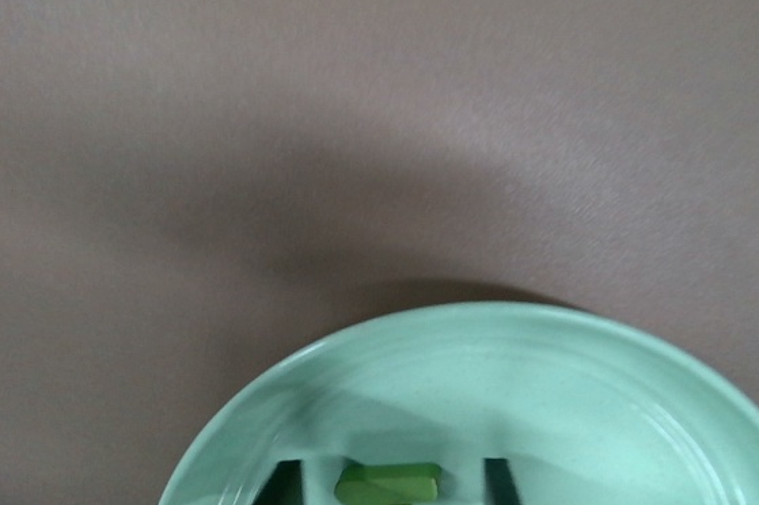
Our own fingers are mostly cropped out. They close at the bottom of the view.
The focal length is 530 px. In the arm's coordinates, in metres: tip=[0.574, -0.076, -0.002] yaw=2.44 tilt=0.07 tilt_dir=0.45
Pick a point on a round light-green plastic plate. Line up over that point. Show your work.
Round light-green plastic plate: at (623, 436)
Going straight down, the gripper lands at: (392, 483)
Error right in the picture ≈ 0.070 m
Error up in the picture ≈ 0.016 m
Picture right, in the arm's axes = (cos(yaw), sin(yaw)) = (cos(2.44), sin(2.44)) = (-0.764, 0.645)
Picture up, in the arm's axes = (-sin(yaw), cos(yaw)) = (-0.645, -0.764)
Move = error right * picture right + error up * picture up = 0.070 * (-0.764, 0.645) + 0.016 * (-0.645, -0.764) = (-0.064, 0.033) m
New position = tip + move = (0.574, -0.076) + (-0.064, 0.033) = (0.510, -0.043) m
Length of the move = sqrt((-0.064)^2 + 0.033^2) = 0.072 m
Lined up before the move (within 0.02 m)? 0.072 >= 0.02, so no
